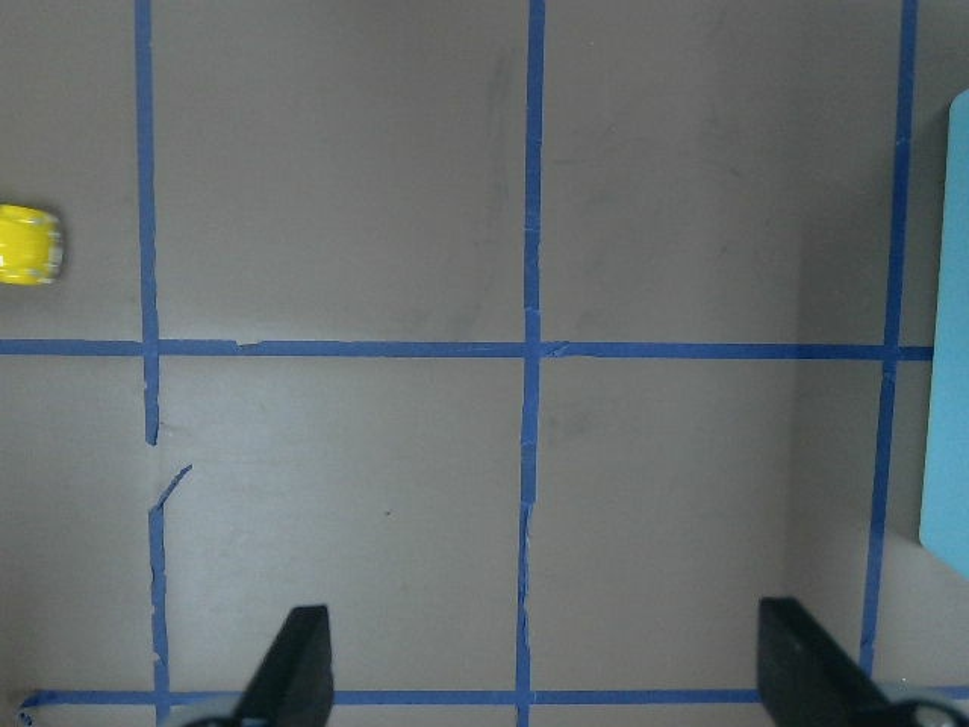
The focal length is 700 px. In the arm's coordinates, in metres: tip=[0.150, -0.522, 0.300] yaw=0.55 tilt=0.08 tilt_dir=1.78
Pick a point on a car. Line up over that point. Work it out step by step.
Car: pixel (26, 244)
Spot straight below the gripper: (495, 434)
Error right in the image ≈ -0.285 m
Error up in the image ≈ 0.127 m
Image right, in the arm's axes = (cos(yaw), sin(yaw)) = (cos(0.55), sin(0.55)) = (0.853, 0.523)
Image up, in the arm's axes = (-sin(yaw), cos(yaw)) = (-0.523, 0.853)
Move = error right × image right + error up × image up = -0.285 × (0.853, 0.523) + 0.127 × (-0.523, 0.853) = (-0.310, -0.041) m
New position = tip + move = (0.150, -0.522) + (-0.310, -0.041) = (-0.160, -0.563) m
Distance to move = √((-0.310)² + (-0.041)²) = 0.313 m
Lined up before moving (within 0.02 m)? 0.313 ≥ 0.02, so no
